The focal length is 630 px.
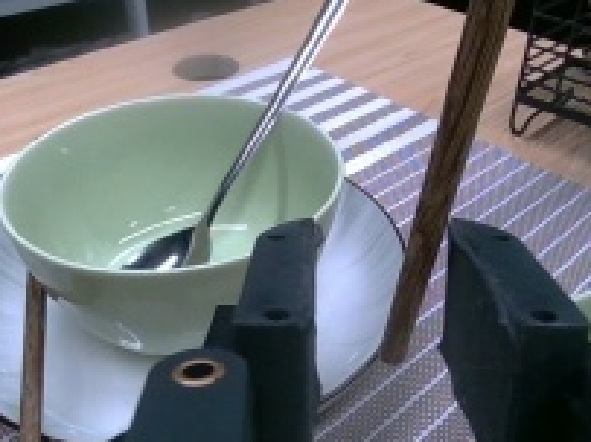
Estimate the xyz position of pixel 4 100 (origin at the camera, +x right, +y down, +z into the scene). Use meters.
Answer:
(-0.214, -0.089, 0.477)

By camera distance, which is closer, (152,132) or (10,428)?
(10,428)

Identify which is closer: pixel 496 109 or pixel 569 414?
pixel 569 414

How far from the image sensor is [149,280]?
0.206 m

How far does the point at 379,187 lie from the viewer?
0.380m

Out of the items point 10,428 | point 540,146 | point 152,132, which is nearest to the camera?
point 10,428

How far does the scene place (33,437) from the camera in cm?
21.6

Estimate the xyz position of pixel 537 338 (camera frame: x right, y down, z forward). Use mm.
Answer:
(28, 14, 72)

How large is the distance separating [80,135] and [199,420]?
240 mm

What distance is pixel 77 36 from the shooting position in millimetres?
1962

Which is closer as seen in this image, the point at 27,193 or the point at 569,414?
the point at 569,414

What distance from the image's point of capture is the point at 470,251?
0.303 feet

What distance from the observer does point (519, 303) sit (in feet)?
0.251

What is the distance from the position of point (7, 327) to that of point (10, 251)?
3.7 cm

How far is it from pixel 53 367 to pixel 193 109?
0.132 meters

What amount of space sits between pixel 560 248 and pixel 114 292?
0.233 metres

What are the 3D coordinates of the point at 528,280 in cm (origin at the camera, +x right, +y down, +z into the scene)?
(3.1, 0.8, 8.3)

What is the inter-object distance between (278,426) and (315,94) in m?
0.426

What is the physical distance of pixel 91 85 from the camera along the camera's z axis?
0.522 m

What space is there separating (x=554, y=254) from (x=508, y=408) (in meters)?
0.275

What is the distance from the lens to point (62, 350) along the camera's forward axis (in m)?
0.258

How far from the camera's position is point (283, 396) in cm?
7.5

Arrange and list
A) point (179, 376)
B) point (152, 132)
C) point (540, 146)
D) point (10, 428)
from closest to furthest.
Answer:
1. point (179, 376)
2. point (10, 428)
3. point (152, 132)
4. point (540, 146)
